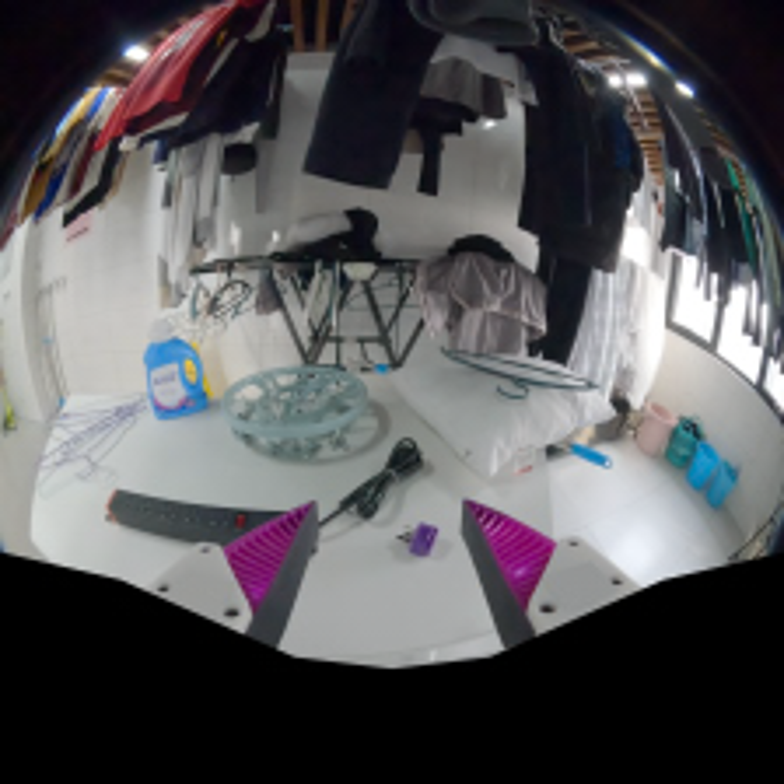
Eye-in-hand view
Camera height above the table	0.36 m.
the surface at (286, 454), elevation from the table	0.00 m.
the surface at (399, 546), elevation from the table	0.00 m.
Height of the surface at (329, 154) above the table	0.51 m.
